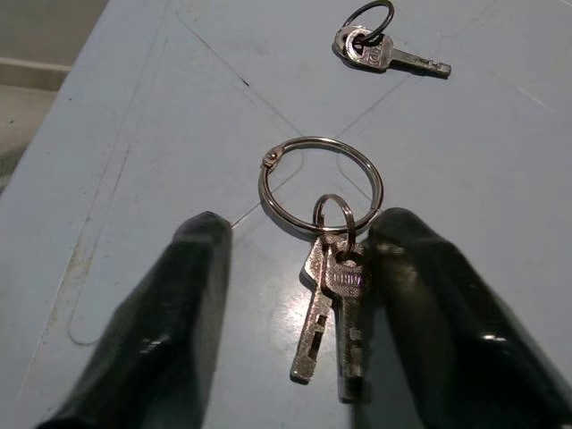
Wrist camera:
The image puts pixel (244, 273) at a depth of 10.3 cm.
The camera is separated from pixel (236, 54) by 15.3 cm.
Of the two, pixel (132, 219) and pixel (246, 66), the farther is pixel (246, 66).
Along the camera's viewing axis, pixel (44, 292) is 9.3 cm out.
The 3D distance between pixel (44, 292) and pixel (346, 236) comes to 8.4 cm.
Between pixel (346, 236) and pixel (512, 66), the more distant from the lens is pixel (512, 66).
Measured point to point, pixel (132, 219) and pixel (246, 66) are 8.1 cm apart.
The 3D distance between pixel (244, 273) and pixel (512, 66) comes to 16.1 cm.
